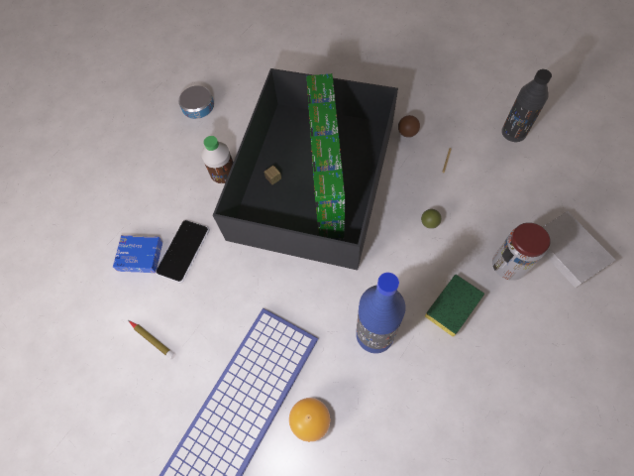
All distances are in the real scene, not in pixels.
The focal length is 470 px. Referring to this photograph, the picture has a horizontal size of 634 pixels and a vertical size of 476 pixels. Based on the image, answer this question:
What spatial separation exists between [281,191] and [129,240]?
1.165 ft

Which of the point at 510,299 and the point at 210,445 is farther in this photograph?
the point at 510,299

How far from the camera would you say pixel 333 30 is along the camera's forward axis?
1316mm

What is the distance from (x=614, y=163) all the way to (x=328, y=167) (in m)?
0.685

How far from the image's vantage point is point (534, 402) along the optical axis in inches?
34.67

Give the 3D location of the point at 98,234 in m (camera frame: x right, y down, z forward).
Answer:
(-0.501, -0.009, 1.074)

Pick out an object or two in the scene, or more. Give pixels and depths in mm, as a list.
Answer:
- ball [431,218]: 1007 mm
- sponge [454,304]: 937 mm
- phone [182,251]: 1037 mm
- bottle [527,107]: 1024 mm

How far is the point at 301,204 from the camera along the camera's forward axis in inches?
42.49

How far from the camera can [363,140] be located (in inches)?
45.19

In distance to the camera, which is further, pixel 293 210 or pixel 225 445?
pixel 293 210

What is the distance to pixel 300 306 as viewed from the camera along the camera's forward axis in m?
0.979

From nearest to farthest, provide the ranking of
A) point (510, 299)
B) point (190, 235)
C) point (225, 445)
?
1. point (225, 445)
2. point (510, 299)
3. point (190, 235)

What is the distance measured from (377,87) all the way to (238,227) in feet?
1.467

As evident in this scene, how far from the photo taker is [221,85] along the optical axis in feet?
4.098

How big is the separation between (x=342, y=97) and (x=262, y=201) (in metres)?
0.314

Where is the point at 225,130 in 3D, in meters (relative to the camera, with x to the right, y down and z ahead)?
(-0.231, -0.270, 1.185)

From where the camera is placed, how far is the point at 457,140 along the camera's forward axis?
1138 millimetres

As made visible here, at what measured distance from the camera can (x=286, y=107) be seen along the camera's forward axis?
1203mm
